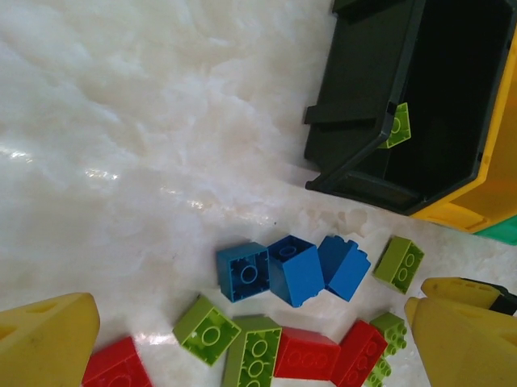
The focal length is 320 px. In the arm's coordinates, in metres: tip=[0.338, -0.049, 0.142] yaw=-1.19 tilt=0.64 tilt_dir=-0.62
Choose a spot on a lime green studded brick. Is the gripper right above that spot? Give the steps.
Lime green studded brick: pixel (205, 332)
Spot straight below the gripper: (147, 228)
Error right in the picture ~ 0.032 m
Error up in the picture ~ -0.073 m
Picture right, in the arm's axes = (cos(yaw), sin(yaw)) = (cos(-1.19), sin(-1.19)) = (0.372, -0.928)
Picture up, in the arm's axes = (-sin(yaw), cos(yaw)) = (0.928, 0.372)
Move = error right * picture right + error up * picture up = 0.032 * (0.372, -0.928) + (-0.073) * (0.928, 0.372) = (-0.056, -0.057) m
Target = tip + move = (0.338, -0.049) + (-0.056, -0.057) = (0.282, -0.106) m
Distance to move = sqrt((-0.056)**2 + (-0.057)**2) = 0.080 m
Lined up (within 0.02 m)? 0.080 >= 0.02, so no
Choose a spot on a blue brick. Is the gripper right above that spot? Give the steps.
Blue brick: pixel (295, 269)
Spot straight below the gripper: (147, 228)
Error right in the picture ~ 0.095 m
Error up in the picture ~ -0.035 m
Picture right, in the arm's axes = (cos(yaw), sin(yaw)) = (cos(-1.19), sin(-1.19)) = (0.372, -0.928)
Picture up, in the arm's axes = (-sin(yaw), cos(yaw)) = (0.928, 0.372)
Move = error right * picture right + error up * picture up = 0.095 * (0.372, -0.928) + (-0.035) * (0.928, 0.372) = (0.003, -0.101) m
Target = tip + move = (0.338, -0.049) + (0.003, -0.101) = (0.341, -0.150) m
Distance to move = sqrt(0.003**2 + (-0.101)**2) = 0.101 m
Lined up (within 0.02 m)? 0.101 >= 0.02, so no
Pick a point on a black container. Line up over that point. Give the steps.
Black container: pixel (433, 56)
Spot straight below the gripper: (147, 228)
Error right in the picture ~ 0.252 m
Error up in the picture ~ 0.138 m
Picture right, in the arm's axes = (cos(yaw), sin(yaw)) = (cos(-1.19), sin(-1.19)) = (0.372, -0.928)
Picture up, in the arm's axes = (-sin(yaw), cos(yaw)) = (0.928, 0.372)
Move = error right * picture right + error up * picture up = 0.252 * (0.372, -0.928) + 0.138 * (0.928, 0.372) = (0.222, -0.183) m
Target = tip + move = (0.338, -0.049) + (0.222, -0.183) = (0.560, -0.232) m
Distance to move = sqrt(0.222**2 + (-0.183)**2) = 0.288 m
Lined up already (within 0.02 m)? 0.288 >= 0.02, so no
